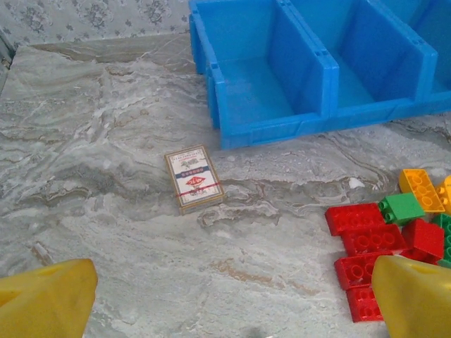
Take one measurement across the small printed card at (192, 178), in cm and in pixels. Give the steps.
Physical size ≈ 5.6 cm
Opposite edges: (173, 184), (215, 172)
Apparent size = √((215 − 173)² + (184 − 172)²) = 44 px
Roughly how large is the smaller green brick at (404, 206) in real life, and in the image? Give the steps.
Physical size ≈ 4.7 cm
Opposite edges: (383, 216), (417, 201)
Apparent size = √((417 − 383)² + (216 − 201)²) = 37 px
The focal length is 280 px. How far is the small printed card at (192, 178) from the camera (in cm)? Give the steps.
Distance from the camera = focal length × physical size ÷ apparent size = 280 × 5.6 ÷ 44 = 35.6 cm
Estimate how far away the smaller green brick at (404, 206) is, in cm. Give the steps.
Distance from the camera = focal length × physical size ÷ apparent size = 280 × 4.7 ÷ 37 = 35.6 cm
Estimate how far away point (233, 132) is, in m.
0.363
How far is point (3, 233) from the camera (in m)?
0.331
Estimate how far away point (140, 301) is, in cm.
29.6
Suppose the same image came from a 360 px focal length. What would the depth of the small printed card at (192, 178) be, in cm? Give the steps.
Distance from the camera = focal length × physical size ÷ apparent size = 360 × 5.6 ÷ 44 = 45.8 cm
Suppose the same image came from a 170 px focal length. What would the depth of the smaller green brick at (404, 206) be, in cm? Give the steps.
Distance from the camera = focal length × physical size ÷ apparent size = 170 × 4.7 ÷ 37 = 21.6 cm
